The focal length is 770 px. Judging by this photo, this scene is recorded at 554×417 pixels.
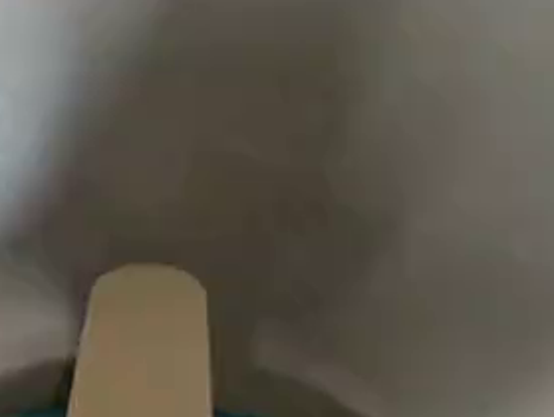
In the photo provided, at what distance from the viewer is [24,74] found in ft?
0.621

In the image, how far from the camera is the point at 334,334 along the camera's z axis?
247 millimetres

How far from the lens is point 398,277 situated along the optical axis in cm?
23.6

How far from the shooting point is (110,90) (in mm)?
194

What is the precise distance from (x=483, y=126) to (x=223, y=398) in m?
0.122

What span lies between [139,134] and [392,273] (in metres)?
0.087

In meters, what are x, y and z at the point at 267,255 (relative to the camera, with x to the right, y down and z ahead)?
(-0.003, 0.014, 0.227)

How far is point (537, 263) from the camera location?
237mm

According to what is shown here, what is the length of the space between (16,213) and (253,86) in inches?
2.95

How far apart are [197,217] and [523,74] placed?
0.091 meters

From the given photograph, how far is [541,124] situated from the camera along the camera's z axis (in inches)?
8.29

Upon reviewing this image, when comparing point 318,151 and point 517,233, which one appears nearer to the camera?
point 318,151

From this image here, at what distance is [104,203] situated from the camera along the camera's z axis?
0.212 metres

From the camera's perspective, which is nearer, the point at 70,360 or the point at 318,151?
the point at 318,151

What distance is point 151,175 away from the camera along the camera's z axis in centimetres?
20.9

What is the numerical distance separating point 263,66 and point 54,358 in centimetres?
11.9

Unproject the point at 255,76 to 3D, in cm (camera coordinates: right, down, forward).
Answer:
(-0.6, -3.2, 19.6)

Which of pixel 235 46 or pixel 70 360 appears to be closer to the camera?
pixel 235 46

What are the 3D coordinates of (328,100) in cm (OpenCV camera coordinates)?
(1.2, -2.7, 20.1)

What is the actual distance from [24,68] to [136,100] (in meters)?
0.028

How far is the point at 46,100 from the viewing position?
0.194 m
